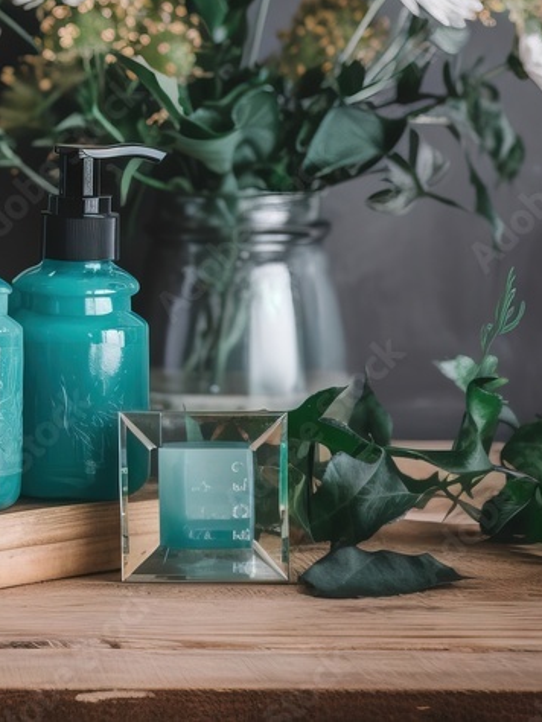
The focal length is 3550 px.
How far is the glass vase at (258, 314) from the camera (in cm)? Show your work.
Opposite edges: (246, 195), (246, 408)
Real size ≈ 9.7 cm
Apparent size = 408 - 195 = 213 px
Distance = focal length · real size / apparent size = 3550 · 9.7 / 213 = 161.7 cm
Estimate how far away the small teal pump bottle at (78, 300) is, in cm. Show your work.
Opposite edges: (94, 146), (69, 501)
Real size ≈ 14.9 cm
Apparent size = √((94 - 69)² + (501 - 146)²) = 356 px
Distance = focal length · real size / apparent size = 3550 · 14.9 / 356 = 148.6 cm
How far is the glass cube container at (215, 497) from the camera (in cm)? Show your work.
Opposite edges: (118, 501), (288, 501)
Real size ≈ 7.0 cm
Apparent size = 288 - 118 = 170 px
Distance = focal length · real size / apparent size = 3550 · 7.0 / 170 = 146.2 cm
